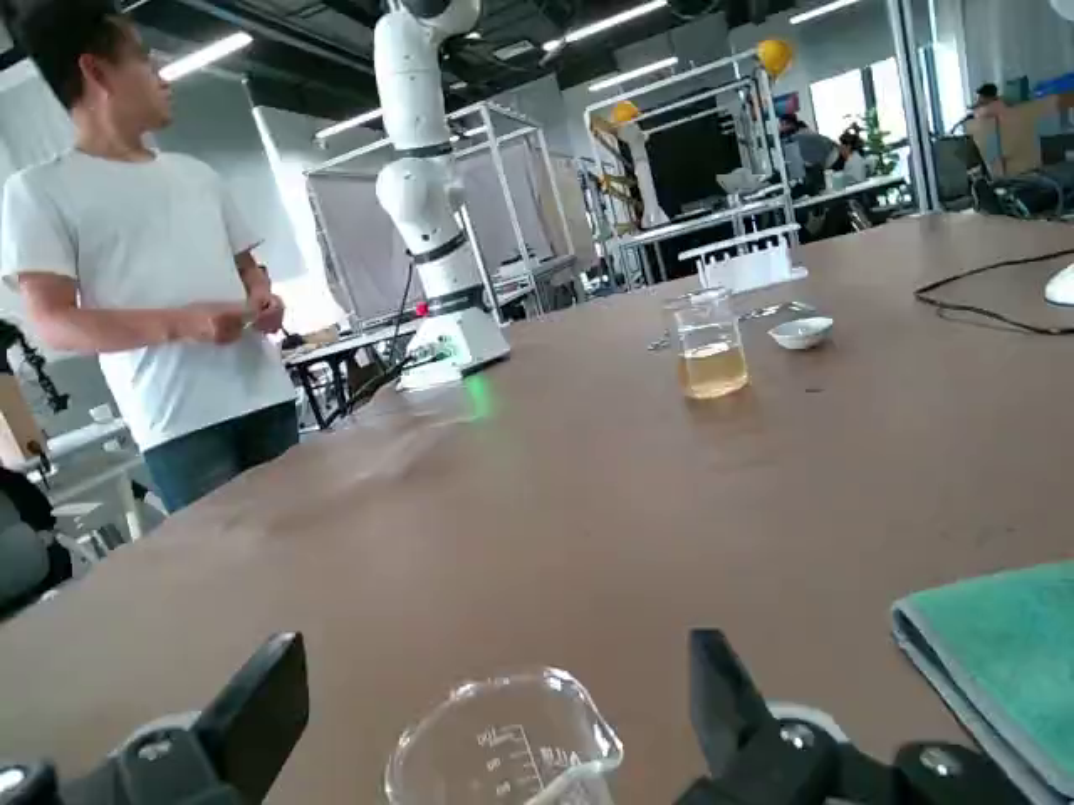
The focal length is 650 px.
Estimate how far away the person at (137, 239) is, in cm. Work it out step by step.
Real size ≈ 47.4 cm
Opposite edges: (24, 306), (227, 187)
Size in pixels = √((227 - 24)² + (306 - 187)²) = 235 px
Depth = focal length × real size / size in pixels = 650 × 47.4 / 235 = 131.1 cm
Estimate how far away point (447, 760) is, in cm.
20.2
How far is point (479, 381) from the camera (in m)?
1.130
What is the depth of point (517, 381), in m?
1.033
